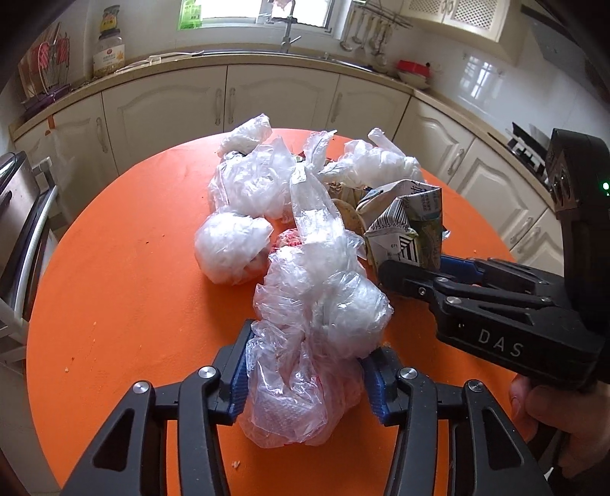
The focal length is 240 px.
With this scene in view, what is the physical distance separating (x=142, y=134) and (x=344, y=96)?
72.1 cm

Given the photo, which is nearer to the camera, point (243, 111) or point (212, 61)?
point (212, 61)

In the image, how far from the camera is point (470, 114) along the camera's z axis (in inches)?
38.20

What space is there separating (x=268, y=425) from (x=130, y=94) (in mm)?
797

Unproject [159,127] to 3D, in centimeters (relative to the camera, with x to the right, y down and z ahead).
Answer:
(-44.5, -41.0, 56.9)

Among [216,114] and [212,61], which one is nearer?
[212,61]

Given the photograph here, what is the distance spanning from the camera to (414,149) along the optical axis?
37.75 inches

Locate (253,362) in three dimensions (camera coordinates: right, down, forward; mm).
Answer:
(-18, 35, 79)

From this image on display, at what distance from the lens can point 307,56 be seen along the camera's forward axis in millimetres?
911

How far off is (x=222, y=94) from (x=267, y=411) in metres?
0.79

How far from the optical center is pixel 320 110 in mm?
780

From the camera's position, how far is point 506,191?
2.055 feet

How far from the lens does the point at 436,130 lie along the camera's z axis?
2.673ft

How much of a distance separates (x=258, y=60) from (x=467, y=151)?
2.675 ft

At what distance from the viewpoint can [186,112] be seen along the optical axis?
57.9cm

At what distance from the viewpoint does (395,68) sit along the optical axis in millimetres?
1112

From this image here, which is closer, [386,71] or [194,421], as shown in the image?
[194,421]
